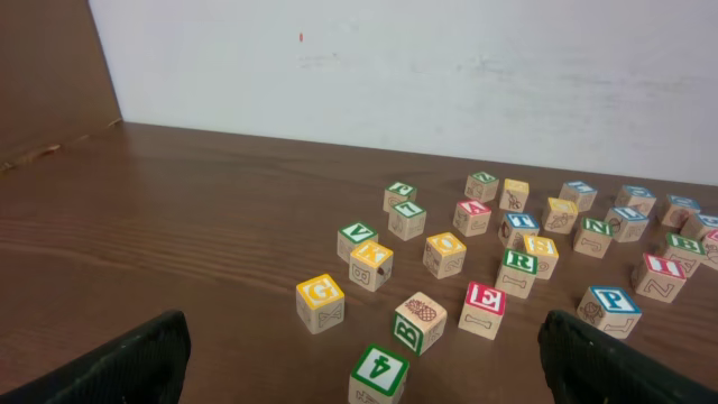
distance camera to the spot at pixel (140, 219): 0.413 metres
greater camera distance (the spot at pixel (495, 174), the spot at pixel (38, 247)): the spot at pixel (495, 174)
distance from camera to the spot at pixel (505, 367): 0.275 metres
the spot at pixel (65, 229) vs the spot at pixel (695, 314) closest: the spot at pixel (695, 314)
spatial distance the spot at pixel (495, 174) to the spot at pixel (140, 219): 0.484 metres
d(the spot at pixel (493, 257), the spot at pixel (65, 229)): 0.460 metres
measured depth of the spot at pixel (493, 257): 0.387 metres
